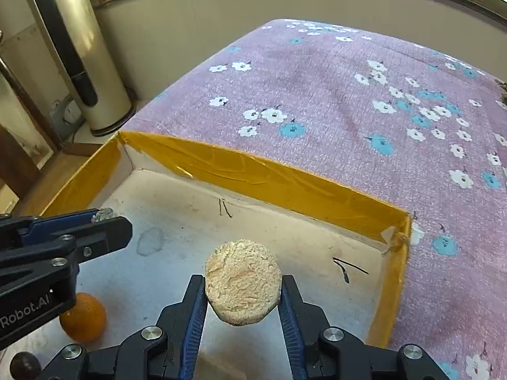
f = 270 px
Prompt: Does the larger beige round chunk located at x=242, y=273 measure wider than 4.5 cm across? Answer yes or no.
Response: no

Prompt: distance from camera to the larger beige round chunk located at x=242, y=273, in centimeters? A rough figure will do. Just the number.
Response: 11

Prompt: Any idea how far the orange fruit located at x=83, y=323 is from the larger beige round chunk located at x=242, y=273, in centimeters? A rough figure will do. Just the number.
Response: 11

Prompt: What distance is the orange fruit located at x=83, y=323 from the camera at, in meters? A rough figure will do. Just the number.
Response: 0.13

